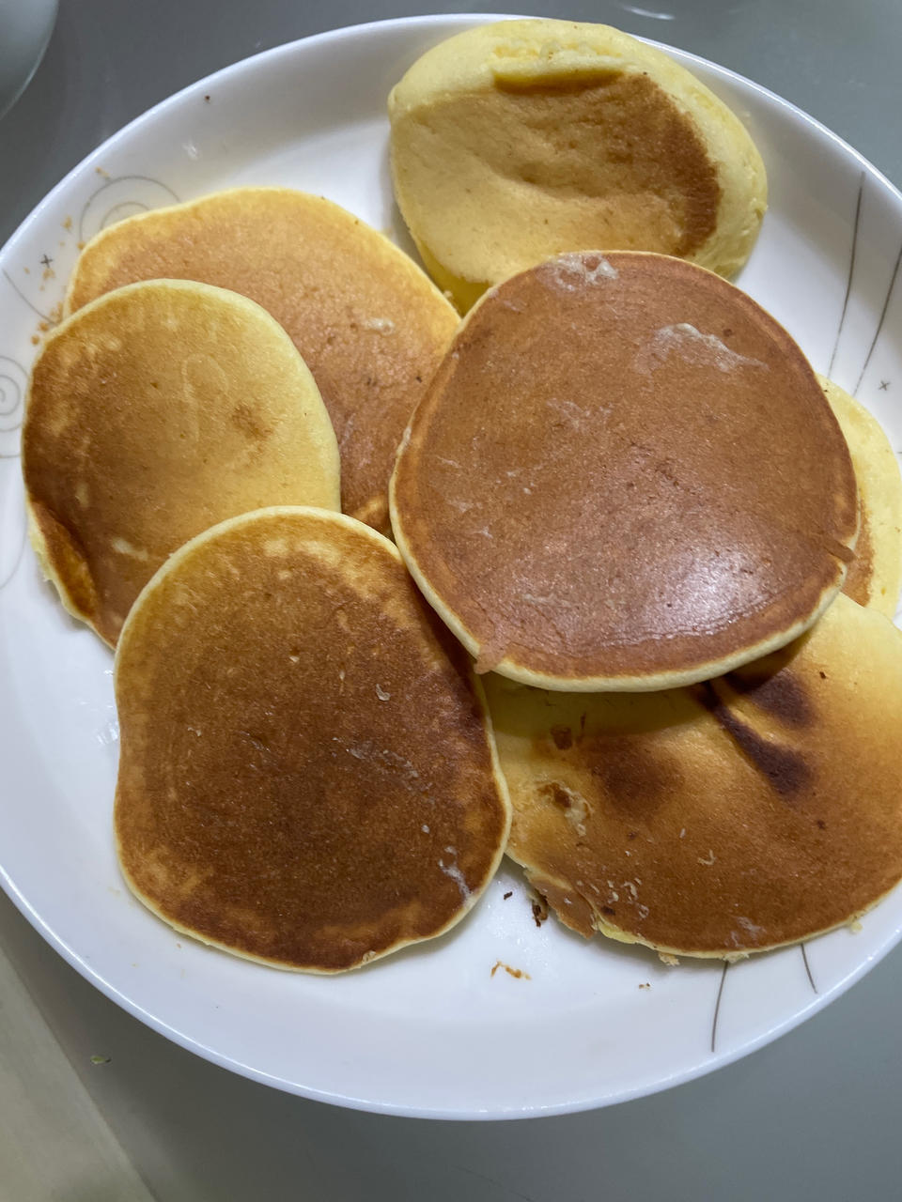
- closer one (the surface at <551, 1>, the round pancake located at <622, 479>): round pancake located at <622, 479>
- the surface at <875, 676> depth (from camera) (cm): 24.7
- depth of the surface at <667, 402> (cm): 24.2
